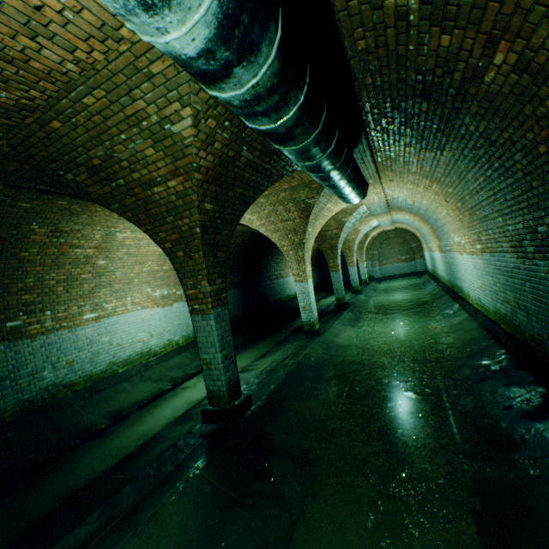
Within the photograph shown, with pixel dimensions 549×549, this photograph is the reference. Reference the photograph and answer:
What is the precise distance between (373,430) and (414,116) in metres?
4.80

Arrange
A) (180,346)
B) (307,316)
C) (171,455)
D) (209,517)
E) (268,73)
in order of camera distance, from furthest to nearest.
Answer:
(180,346)
(307,316)
(171,455)
(209,517)
(268,73)

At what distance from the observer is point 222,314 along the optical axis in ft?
15.4

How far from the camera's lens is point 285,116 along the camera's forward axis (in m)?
2.05

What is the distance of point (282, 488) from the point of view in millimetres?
3357

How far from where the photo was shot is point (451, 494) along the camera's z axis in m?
3.03

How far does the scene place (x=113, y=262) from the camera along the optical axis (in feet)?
26.2

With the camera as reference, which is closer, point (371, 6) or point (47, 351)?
point (371, 6)

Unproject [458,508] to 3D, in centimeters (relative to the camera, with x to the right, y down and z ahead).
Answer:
(192, 243, 286)

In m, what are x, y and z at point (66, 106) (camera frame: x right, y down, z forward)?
(-2.16, -1.74, 2.84)

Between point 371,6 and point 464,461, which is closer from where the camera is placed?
point 371,6

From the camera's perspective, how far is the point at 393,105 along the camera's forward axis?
12.4 feet

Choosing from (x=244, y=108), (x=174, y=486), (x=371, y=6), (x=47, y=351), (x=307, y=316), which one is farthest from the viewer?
(x=307, y=316)

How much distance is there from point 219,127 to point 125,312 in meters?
7.12

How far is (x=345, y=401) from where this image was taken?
5.35 meters

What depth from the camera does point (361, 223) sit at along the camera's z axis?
53.1ft

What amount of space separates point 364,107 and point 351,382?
17.1 feet

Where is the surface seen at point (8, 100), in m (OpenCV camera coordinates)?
(-2.58, -1.68, 2.66)

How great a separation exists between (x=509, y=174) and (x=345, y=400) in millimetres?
4519

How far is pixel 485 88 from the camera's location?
2750 mm

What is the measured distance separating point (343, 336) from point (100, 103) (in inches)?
339

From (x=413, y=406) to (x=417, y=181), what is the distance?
5.56m

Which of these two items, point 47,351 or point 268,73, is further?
point 47,351
